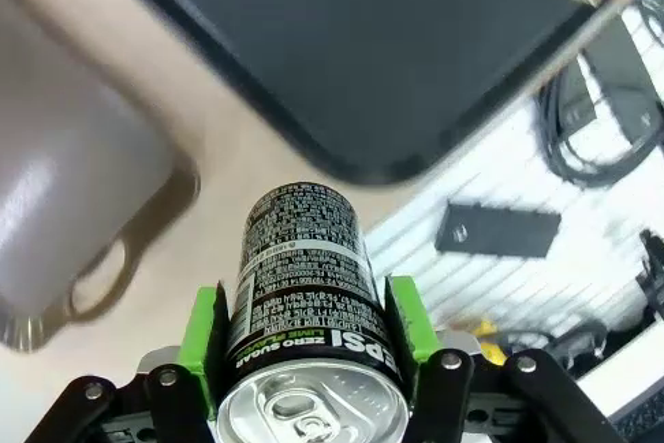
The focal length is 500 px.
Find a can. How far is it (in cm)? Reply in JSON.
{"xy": [316, 401], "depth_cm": 10.4}
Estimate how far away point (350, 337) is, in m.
0.11
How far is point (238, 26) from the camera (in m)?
0.30
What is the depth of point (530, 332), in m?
0.62
